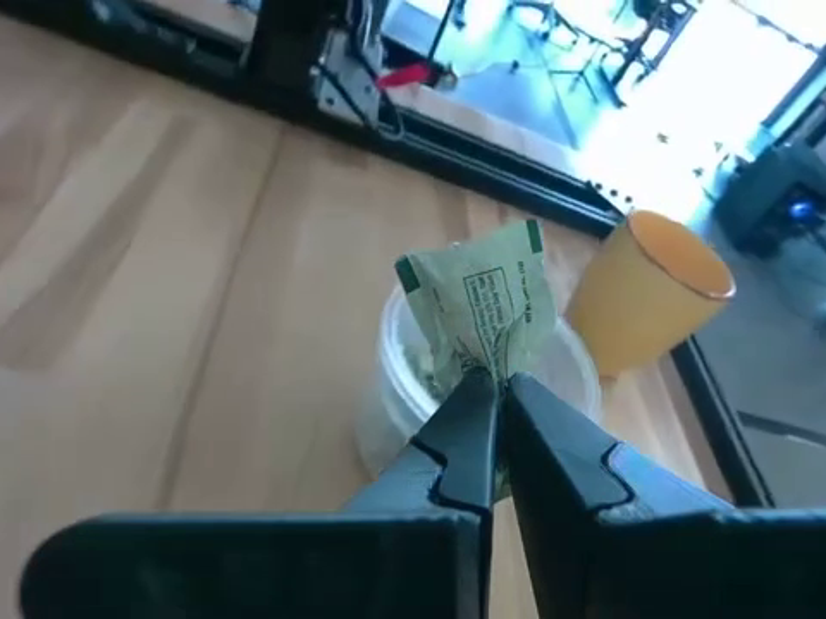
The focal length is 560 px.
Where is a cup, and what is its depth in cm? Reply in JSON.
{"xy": [654, 289], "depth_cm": 34.6}
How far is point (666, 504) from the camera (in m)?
0.06
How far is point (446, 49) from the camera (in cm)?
332.0
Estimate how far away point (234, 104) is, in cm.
44.5
